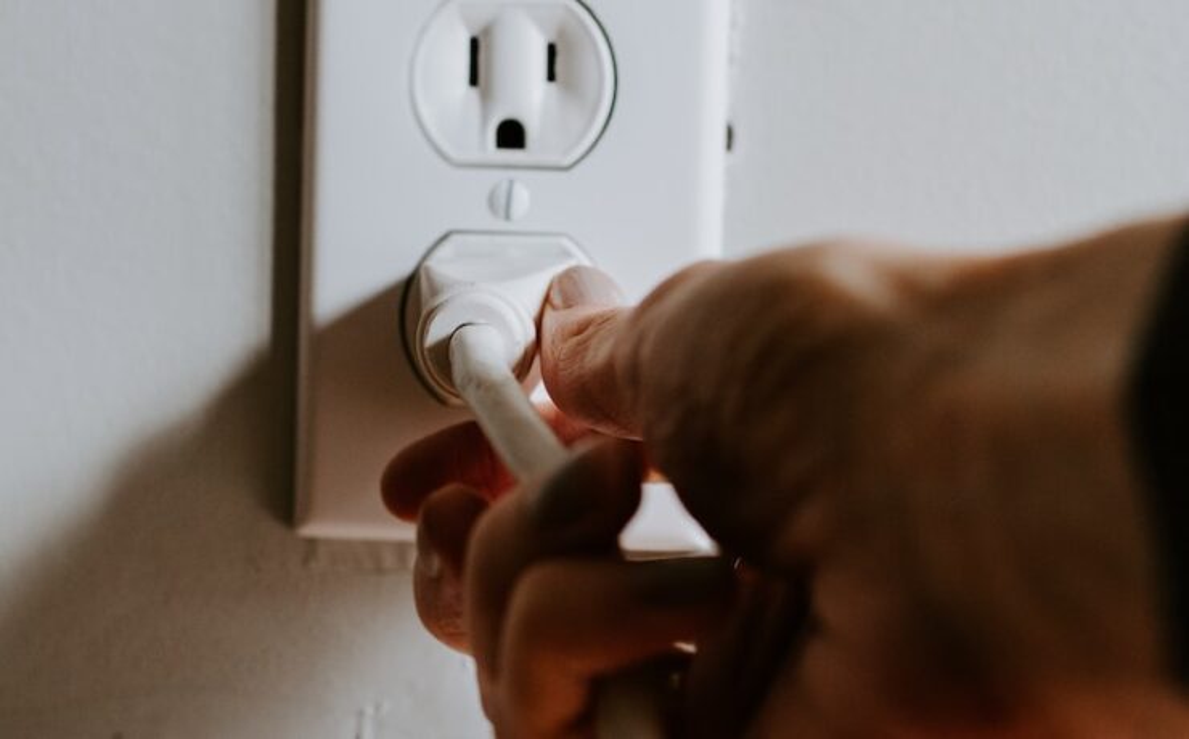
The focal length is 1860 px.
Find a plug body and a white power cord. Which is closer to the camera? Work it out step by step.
Plug body: pixel (482, 299), depth ~ 29.9 cm
White power cord: pixel (502, 402), depth ~ 26.0 cm
Comparison: 26.0 < 29.9
Closer to the camera: white power cord
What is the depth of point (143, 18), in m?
0.328
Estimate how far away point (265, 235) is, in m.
0.332
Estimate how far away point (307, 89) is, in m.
0.325
